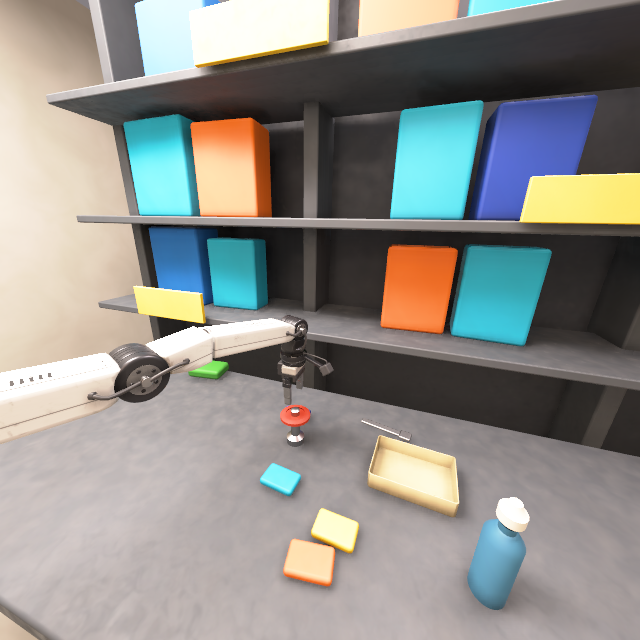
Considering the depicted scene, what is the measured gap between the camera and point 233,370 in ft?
5.628

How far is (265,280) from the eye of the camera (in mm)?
1222

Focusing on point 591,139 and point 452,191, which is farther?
point 591,139

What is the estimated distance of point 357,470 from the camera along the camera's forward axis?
71.0 cm

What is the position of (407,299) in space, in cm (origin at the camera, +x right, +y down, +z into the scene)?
(30.8, -7.2, 94.8)

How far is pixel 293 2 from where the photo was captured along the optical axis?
657 mm

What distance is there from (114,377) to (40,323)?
2246 millimetres

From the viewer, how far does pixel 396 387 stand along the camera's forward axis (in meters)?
1.393

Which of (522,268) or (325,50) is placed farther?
(522,268)

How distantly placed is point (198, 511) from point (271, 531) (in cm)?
17.3

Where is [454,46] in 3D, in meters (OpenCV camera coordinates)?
(0.322, -0.654, 0.645)

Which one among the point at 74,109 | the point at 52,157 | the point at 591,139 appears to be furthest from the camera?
the point at 52,157

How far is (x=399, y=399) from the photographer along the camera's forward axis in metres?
1.408

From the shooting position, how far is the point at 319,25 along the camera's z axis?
654 millimetres

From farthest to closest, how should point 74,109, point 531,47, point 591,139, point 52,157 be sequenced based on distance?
point 52,157
point 74,109
point 591,139
point 531,47

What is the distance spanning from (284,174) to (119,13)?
946 mm

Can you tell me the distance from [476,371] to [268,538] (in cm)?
109.8

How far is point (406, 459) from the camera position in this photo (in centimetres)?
74.4

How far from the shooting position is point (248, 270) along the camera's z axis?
112.4 cm

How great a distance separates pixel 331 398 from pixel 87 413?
759 mm

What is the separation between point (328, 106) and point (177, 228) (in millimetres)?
768

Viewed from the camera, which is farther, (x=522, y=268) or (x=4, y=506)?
(x=522, y=268)

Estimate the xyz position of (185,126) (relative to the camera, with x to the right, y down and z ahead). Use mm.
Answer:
(-510, -734, 1022)
